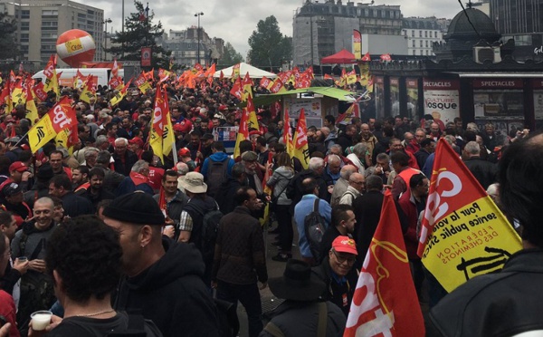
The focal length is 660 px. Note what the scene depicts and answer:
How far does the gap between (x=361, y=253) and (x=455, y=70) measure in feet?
46.4

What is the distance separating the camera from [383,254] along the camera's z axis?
10.6ft

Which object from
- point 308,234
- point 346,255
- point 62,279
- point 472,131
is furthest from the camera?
point 472,131

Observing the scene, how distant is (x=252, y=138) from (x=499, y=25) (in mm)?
48729

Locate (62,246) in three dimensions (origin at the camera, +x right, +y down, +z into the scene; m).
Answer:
(-0.77, 0.29, 2.42)

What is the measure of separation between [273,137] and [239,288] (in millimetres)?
7251

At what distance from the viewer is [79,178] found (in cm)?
812

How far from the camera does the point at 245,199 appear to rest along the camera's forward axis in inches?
271

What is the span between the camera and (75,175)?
816cm

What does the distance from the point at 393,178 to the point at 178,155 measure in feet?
13.6

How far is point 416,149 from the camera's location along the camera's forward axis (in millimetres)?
11523

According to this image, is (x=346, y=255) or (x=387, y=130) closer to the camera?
(x=346, y=255)

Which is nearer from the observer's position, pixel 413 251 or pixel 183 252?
pixel 183 252

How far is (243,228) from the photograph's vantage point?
6168 millimetres

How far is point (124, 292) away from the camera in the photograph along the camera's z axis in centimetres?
305

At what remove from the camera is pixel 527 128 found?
17766 mm

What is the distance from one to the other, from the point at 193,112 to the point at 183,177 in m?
11.6

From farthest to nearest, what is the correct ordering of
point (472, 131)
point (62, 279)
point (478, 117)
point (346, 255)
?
1. point (478, 117)
2. point (472, 131)
3. point (346, 255)
4. point (62, 279)

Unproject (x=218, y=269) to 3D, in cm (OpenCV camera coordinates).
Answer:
(-51, 97, 634)

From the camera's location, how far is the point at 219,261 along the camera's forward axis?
20.7 feet

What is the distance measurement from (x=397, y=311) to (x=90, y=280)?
1543 mm

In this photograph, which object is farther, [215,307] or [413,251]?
[413,251]

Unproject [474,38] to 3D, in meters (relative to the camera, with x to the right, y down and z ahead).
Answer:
(8.47, -5.42, 27.39)
